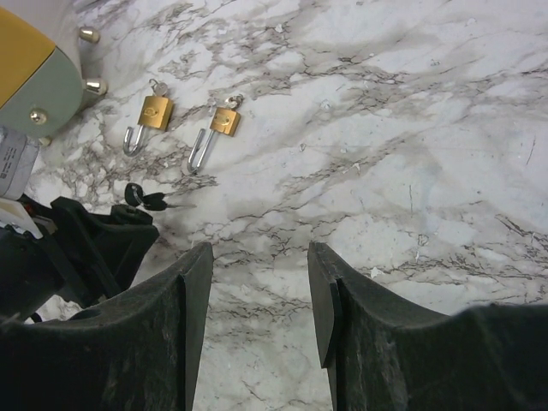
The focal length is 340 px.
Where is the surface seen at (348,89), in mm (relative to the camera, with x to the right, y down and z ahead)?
(67, -109, 311)

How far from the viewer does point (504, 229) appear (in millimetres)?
227

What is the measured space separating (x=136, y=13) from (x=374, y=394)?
24.82 inches

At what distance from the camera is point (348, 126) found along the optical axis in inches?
11.95

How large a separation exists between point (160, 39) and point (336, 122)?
0.325 meters

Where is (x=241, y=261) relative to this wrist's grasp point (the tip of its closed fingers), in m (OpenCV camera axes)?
(-0.026, 0.034, 0.178)

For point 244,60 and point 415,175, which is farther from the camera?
point 244,60

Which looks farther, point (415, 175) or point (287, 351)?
point (287, 351)

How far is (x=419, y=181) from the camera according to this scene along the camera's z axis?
0.860 ft

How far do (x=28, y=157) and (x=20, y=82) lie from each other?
0.323 metres

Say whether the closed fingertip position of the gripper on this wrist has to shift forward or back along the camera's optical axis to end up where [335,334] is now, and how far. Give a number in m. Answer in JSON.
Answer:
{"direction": "back", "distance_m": 0.058}

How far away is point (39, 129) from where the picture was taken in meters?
0.518

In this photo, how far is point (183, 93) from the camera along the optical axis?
42.8cm

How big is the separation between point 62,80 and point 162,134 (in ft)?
0.575

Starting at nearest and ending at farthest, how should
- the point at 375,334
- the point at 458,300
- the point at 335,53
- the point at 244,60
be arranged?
1. the point at 375,334
2. the point at 458,300
3. the point at 335,53
4. the point at 244,60

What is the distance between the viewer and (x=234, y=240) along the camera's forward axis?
33.7 centimetres

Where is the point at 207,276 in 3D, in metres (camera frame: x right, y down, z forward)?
(-0.027, 0.027, 0.134)

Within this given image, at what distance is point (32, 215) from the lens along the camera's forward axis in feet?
0.777

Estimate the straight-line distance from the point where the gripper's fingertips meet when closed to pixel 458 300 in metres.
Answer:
0.163

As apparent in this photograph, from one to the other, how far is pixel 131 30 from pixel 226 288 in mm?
450

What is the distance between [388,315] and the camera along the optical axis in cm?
6.9

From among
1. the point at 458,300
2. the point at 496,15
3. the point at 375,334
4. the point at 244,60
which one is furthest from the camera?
the point at 244,60

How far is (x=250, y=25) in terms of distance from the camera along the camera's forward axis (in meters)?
0.396

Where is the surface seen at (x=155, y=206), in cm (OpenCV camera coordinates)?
(-12.4, 0.0, 34.6)

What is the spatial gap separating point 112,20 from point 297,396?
2.071ft

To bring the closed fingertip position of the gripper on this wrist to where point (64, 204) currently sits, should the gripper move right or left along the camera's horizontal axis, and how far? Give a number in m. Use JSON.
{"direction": "left", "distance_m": 0.144}

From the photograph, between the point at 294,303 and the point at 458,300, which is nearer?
the point at 458,300
